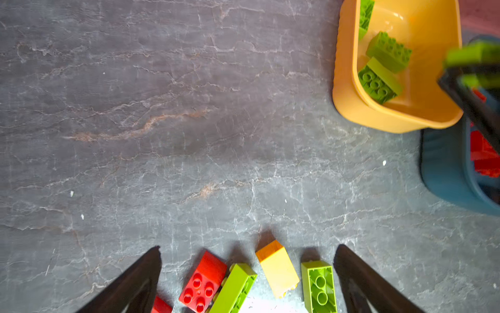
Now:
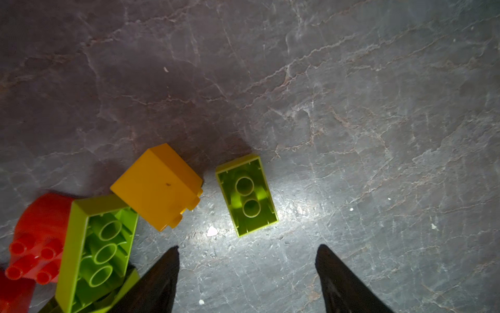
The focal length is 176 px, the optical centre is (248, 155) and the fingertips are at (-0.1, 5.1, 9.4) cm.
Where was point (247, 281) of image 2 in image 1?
out of view
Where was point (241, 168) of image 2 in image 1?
[320, 270]
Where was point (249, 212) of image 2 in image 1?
[320, 301]
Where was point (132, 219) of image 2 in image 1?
[251, 284]
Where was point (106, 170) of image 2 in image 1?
[240, 246]
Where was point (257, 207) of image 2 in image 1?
[325, 298]
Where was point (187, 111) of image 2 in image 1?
[290, 225]
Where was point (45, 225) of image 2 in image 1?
[205, 273]
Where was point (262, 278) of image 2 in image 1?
out of view
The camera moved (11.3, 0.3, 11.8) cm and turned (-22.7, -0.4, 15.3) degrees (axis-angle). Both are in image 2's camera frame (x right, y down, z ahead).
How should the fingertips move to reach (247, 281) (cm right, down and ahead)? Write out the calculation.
Same point in image 1: out of view, so can't triangulate
Depth ≈ 15.9 cm
Right of the camera ≈ -0.1 cm
Down from the camera ≈ 10.6 cm
From the fingertips = (right, down, depth) − fingertips = (-0.1, 10.6, 15.9) − (-0.1, 5.1, 9.4) = (0.0, 5.5, 6.5) cm
Is that point where the fingertips would close? no
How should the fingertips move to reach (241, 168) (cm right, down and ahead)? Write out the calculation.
Same point in image 1: (320, 270)
Lens distortion: small
With the camera's turn undone = (320, 270) rotated by (22.7, 0.4, -15.3) degrees = (328, 169)
Disparity in x = 328 − 241 = 87 px
Pixels from centre = 328 − 248 = 80 px
Depth = (focal length × move right − pixels from centre × move ahead) ÷ disparity = (176 × 11.3 − 80 × 11.8) ÷ 87 = (1988.8 − 944) ÷ 87 = 1044.8 ÷ 87 = 12.0 cm
Right of the camera = (x − centre x) × depth ÷ focal length = (241 − 248) × 12.0 ÷ 176 = -0.5 cm
Down from the camera = (y − centre y) × depth ÷ focal length = (168 − 155) × 12.0 ÷ 176 = 0.9 cm
From the fingertips = (right, down, depth) − fingertips = (-0.5, 0.9, 12.0) − (-0.1, 5.1, 9.4) = (-0.4, -4.2, 2.6) cm
Is that point where the fingertips would close? no
